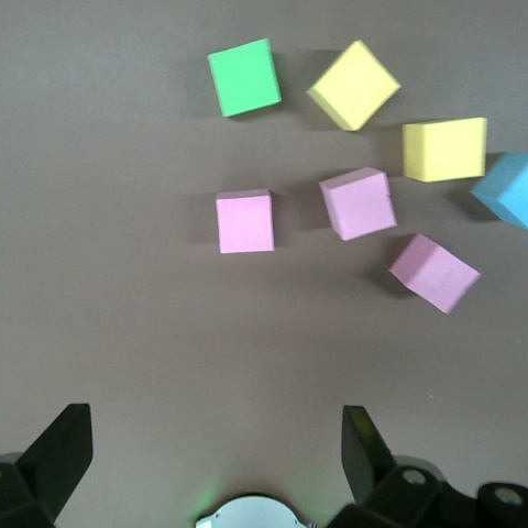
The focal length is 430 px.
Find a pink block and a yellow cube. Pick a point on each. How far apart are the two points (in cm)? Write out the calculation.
Pink block: at (429, 270), depth ≈ 49.3 cm
Yellow cube: at (355, 85), depth ≈ 43.1 cm
Gap in the image plane ≈ 21.4 cm
Depth gap = 49.3 - 43.1 = 6.2 cm
Total distance = √(gap in the image plane² + depth gap²) = √(21.4² + 6.2²) = 22.3 cm
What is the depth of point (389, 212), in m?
0.471
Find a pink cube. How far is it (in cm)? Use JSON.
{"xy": [358, 200], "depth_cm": 46.6}
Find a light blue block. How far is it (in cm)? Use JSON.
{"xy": [521, 187], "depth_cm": 46.2}
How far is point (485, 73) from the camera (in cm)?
48.3
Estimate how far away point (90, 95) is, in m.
0.487
